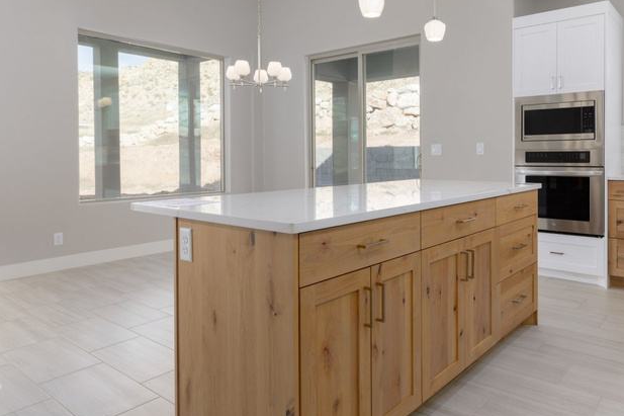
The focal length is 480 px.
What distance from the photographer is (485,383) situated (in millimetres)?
2239

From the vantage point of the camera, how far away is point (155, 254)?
5.44 metres

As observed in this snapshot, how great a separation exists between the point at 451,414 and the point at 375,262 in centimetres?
85

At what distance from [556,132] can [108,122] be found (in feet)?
14.3

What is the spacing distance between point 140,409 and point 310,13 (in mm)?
4878

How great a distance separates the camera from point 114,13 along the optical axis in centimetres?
491

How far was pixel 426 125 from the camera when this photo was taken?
15.8 feet

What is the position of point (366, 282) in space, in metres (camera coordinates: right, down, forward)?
(0.19, 0.24, 1.59)

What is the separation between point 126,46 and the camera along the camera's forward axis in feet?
17.0

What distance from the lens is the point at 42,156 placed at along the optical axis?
4576 millimetres

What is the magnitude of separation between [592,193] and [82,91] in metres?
4.79

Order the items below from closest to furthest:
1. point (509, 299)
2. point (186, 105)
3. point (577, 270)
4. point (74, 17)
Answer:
point (509, 299) < point (577, 270) < point (74, 17) < point (186, 105)

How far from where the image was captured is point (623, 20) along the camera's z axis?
3877mm

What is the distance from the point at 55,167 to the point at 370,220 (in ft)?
13.1

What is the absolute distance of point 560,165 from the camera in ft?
12.5

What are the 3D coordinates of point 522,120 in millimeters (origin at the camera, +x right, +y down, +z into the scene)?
(1873, -771, 3984)

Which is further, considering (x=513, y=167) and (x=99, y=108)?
(x=99, y=108)

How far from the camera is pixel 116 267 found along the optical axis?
484cm

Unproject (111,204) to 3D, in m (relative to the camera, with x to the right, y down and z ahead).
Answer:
(-1.98, -0.06, 5.10)

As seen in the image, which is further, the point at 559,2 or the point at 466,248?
the point at 559,2

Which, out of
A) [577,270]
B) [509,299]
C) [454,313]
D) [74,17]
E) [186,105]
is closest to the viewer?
[454,313]

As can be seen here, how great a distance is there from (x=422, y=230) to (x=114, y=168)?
4.22 metres

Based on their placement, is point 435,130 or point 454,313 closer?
point 454,313
